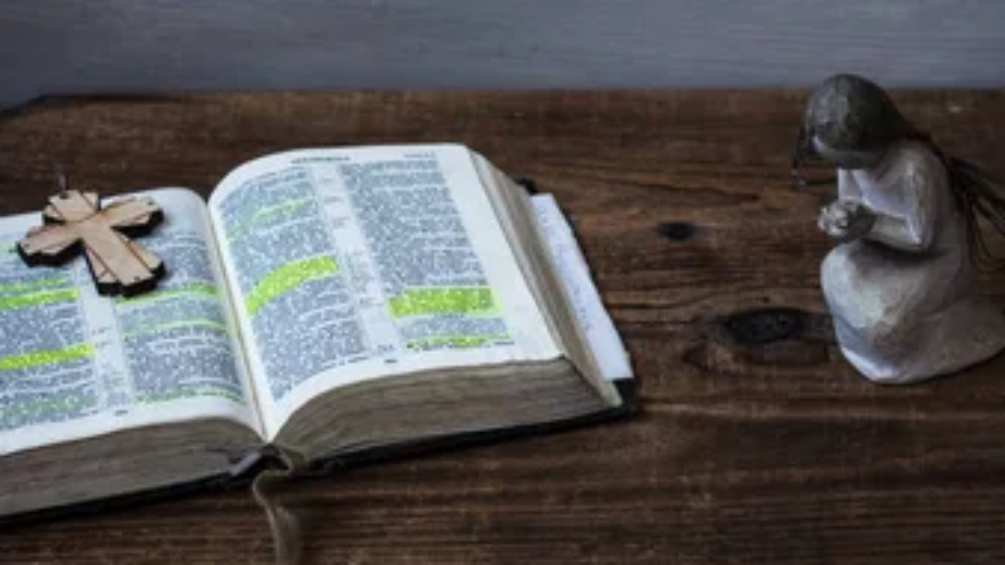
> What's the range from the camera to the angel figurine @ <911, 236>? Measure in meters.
That's 1.354 m.
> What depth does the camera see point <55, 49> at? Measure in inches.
About 64.9 in from the camera.
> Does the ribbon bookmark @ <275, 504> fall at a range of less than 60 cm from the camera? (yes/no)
no
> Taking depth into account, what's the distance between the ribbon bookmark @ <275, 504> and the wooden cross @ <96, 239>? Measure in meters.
I'd say 0.166 m.
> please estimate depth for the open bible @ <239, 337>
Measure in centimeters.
That's 136.2 cm.
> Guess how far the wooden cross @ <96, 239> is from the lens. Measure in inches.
Somewhere near 55.1 in.
